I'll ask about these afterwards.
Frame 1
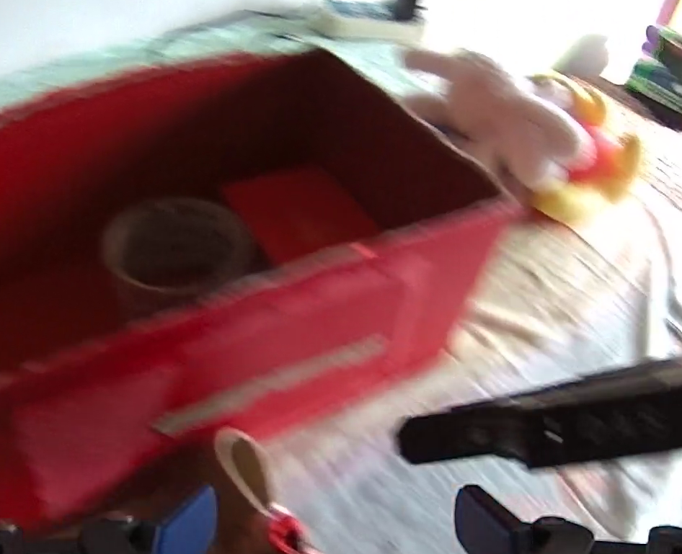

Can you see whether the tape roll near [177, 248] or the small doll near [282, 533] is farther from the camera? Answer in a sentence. The tape roll is the more distant one.
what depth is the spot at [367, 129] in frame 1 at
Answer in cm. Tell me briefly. Maybe 33.3 cm.
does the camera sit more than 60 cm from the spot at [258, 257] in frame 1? No
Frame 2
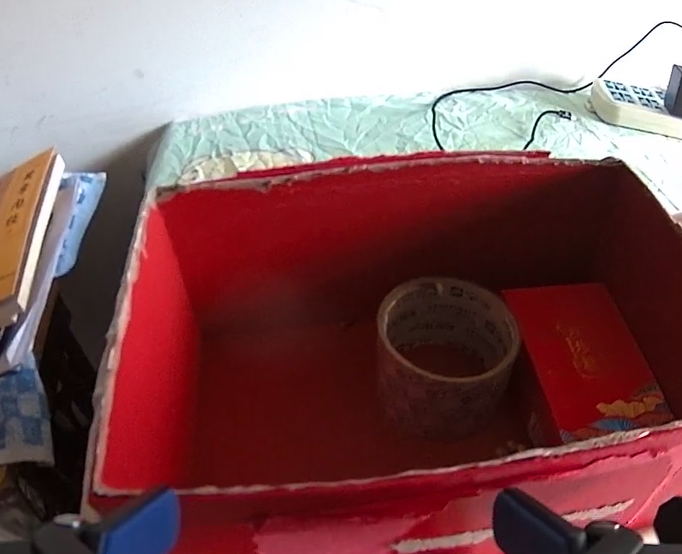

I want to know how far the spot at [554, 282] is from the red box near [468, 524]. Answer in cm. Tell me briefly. Close to 23.2 cm.
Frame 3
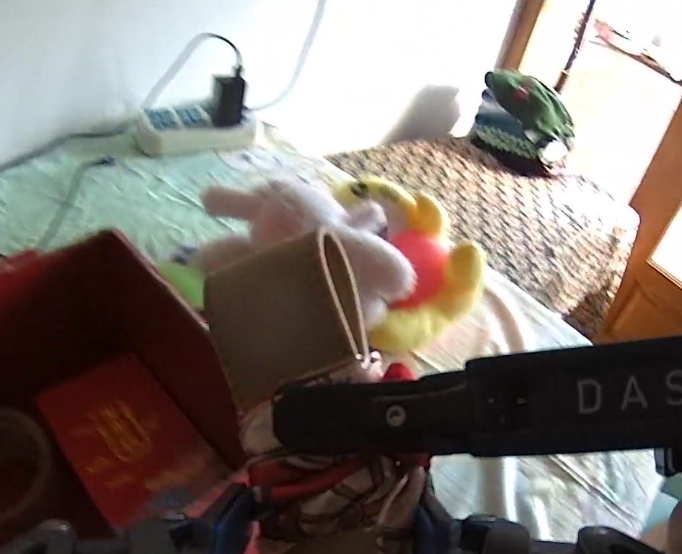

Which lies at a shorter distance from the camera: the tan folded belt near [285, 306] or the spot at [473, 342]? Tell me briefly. The tan folded belt near [285, 306], I think.
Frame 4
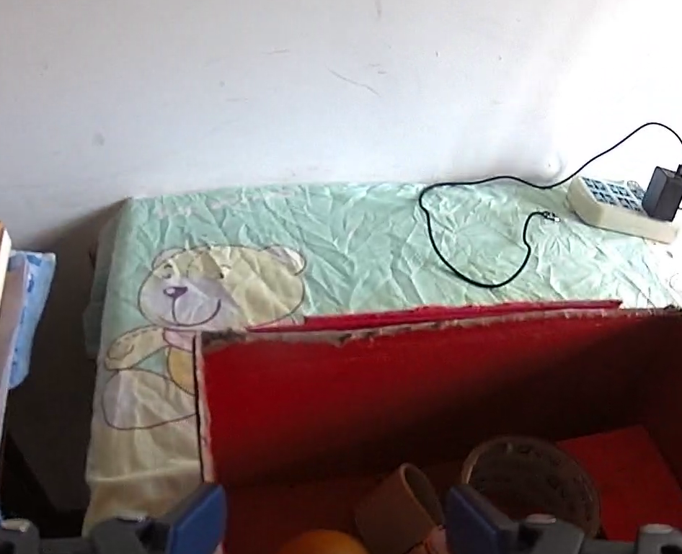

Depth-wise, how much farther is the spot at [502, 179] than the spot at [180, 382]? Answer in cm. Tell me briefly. 35.1 cm, approximately.
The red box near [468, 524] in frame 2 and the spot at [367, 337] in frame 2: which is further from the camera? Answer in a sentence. The farther one is the spot at [367, 337] in frame 2.
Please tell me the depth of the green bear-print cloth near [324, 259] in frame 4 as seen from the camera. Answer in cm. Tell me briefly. 52.2 cm, roughly.
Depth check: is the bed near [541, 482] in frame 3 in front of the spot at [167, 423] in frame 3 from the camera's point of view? No
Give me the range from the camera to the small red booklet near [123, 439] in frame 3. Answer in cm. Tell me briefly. Somewhere near 29.5 cm.
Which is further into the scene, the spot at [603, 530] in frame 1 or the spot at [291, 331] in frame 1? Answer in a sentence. It would be the spot at [603, 530] in frame 1.
